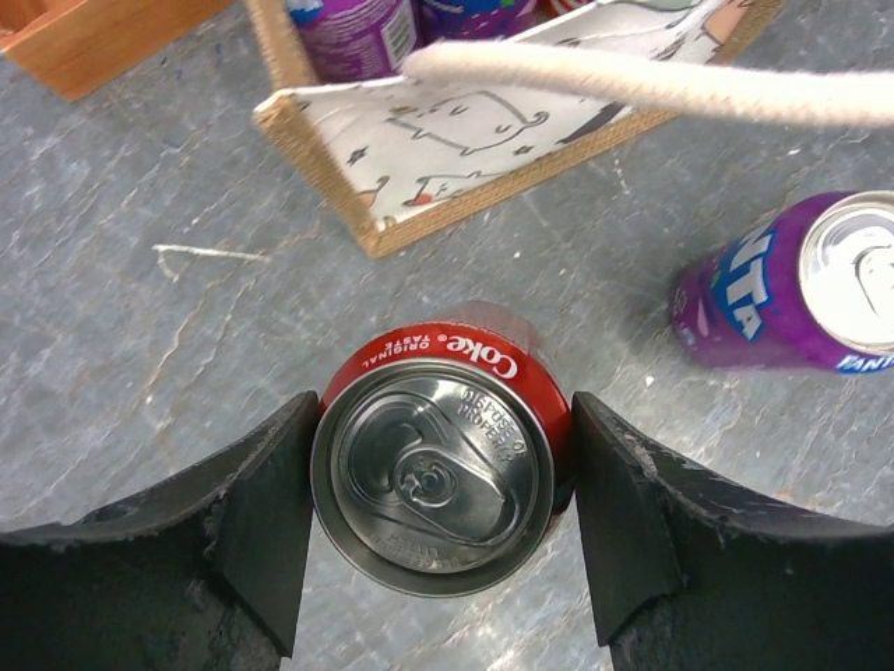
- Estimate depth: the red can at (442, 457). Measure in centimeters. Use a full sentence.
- The camera is separated from the red can at (442, 457) by 11.4 cm.
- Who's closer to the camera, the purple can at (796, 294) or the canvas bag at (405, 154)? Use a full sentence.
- Of the purple can at (796, 294) and the canvas bag at (405, 154), the shallower in depth is the purple can.
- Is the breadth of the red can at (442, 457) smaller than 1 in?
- no
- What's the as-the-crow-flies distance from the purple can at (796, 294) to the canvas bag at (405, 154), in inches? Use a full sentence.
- The purple can at (796, 294) and the canvas bag at (405, 154) sit about 6.2 in from each other.
